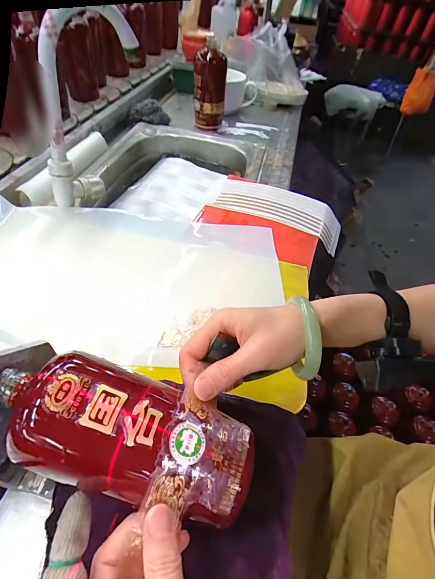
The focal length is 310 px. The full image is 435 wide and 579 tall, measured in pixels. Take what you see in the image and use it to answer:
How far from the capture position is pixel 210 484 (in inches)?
7.93

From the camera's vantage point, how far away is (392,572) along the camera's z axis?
0.21 m

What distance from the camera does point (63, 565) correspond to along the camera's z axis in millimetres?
181

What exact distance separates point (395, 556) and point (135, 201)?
0.65 meters

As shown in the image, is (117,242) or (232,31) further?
(232,31)

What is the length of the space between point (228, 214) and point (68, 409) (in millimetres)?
438

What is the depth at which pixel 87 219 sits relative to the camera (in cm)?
52.7

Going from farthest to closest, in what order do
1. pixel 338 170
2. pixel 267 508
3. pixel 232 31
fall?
pixel 338 170 → pixel 232 31 → pixel 267 508

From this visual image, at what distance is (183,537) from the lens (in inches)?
7.76

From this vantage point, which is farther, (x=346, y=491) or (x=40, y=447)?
(x=346, y=491)

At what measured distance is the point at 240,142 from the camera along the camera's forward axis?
775 millimetres

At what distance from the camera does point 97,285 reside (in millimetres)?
605

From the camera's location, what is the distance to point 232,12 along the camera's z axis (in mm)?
1126

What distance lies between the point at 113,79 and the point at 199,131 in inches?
13.93

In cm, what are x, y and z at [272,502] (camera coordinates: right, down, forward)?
(4.6, 17.9, 25.8)

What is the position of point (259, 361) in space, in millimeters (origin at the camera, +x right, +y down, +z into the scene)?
(33, 57, 242)

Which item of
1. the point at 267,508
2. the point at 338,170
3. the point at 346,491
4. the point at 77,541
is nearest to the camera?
the point at 77,541

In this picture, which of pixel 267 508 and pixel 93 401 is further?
pixel 267 508

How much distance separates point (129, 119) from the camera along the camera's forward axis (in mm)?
817

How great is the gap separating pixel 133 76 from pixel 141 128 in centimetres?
31.7

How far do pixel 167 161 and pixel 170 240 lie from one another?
37.2 centimetres

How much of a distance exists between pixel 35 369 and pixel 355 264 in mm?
1719

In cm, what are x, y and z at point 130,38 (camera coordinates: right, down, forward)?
(-13.7, -39.6, 48.5)
